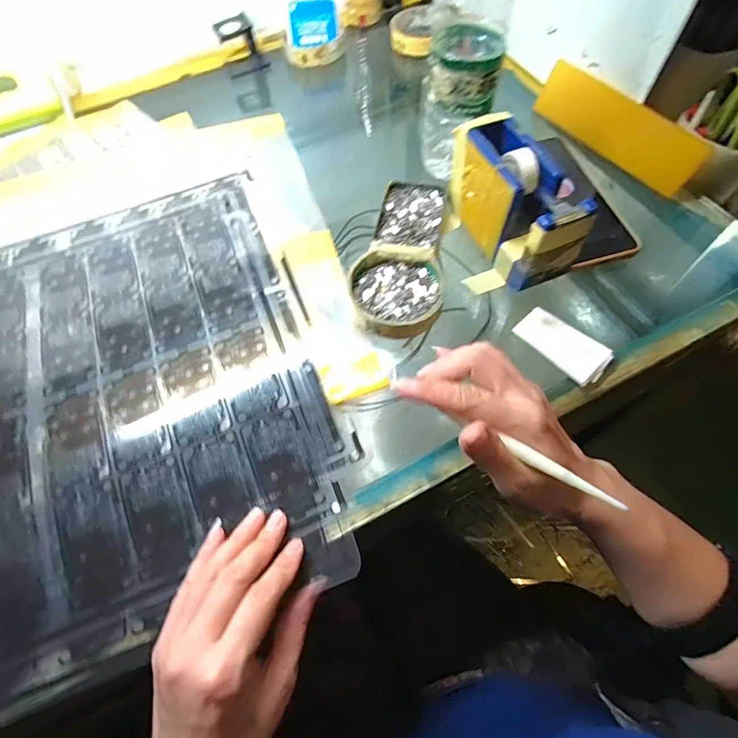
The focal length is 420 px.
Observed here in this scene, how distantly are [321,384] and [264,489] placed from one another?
0.086m

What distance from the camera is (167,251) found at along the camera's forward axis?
1.291 feet

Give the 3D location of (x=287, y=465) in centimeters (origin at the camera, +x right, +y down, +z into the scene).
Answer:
(-5.8, 7.0, 30.1)

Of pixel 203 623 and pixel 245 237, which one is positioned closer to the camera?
pixel 203 623

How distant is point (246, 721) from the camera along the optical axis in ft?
0.728

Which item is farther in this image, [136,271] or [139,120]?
[139,120]

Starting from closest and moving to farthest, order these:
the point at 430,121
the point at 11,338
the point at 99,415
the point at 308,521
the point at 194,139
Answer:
1. the point at 308,521
2. the point at 99,415
3. the point at 11,338
4. the point at 430,121
5. the point at 194,139

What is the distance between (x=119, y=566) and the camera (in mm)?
278

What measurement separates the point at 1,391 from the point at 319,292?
0.265 meters

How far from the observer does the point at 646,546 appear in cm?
27.1

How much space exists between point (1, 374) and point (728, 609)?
0.561m

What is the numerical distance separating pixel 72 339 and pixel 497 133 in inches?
15.73

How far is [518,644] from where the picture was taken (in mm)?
419

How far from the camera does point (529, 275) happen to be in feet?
1.101

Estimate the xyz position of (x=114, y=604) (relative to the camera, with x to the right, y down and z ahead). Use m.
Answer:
(-0.164, 0.151, 0.270)

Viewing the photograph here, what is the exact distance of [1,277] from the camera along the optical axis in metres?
0.391

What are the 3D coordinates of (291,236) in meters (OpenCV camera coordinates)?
(-0.072, -0.124, 0.394)

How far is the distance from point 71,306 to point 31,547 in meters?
0.198

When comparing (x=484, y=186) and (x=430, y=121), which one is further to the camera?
(x=430, y=121)

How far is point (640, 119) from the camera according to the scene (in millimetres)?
407

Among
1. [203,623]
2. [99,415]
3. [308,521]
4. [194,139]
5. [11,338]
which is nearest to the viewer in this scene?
[203,623]

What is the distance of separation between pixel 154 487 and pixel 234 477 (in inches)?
2.18

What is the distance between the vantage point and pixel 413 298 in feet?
1.170
